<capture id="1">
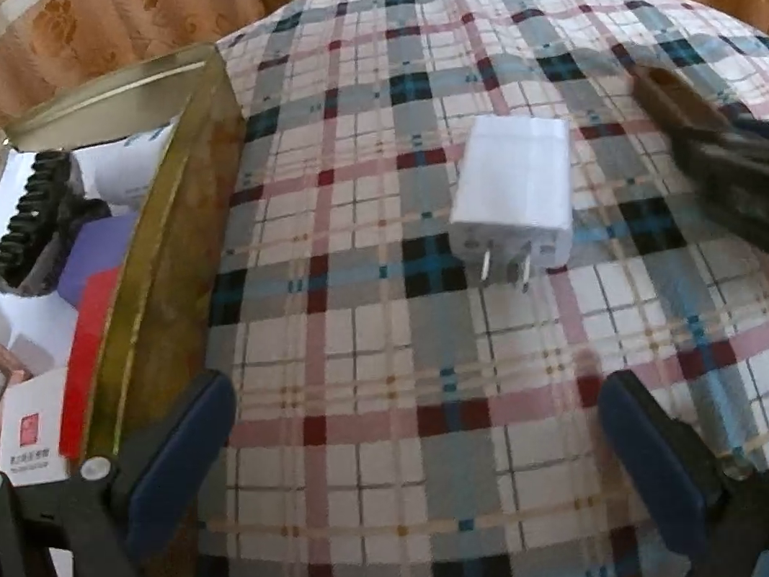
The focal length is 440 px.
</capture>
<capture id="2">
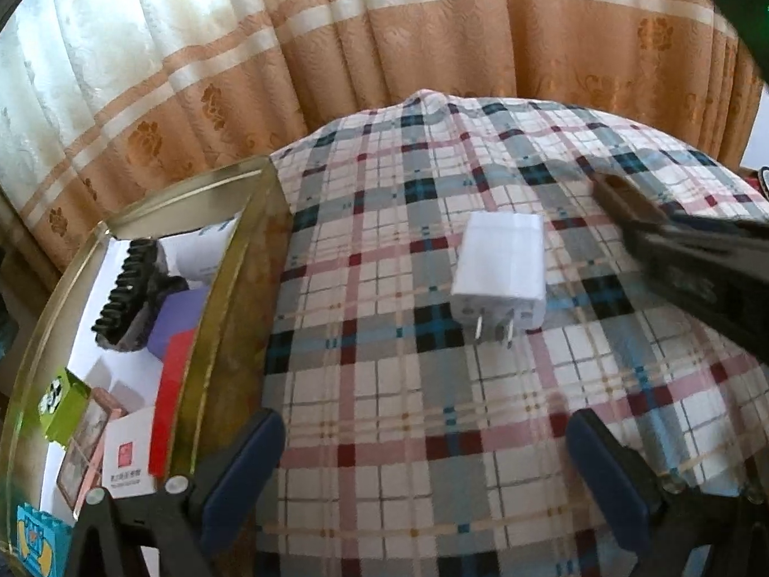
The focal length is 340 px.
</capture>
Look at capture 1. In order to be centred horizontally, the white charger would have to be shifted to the left.
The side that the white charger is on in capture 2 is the right.
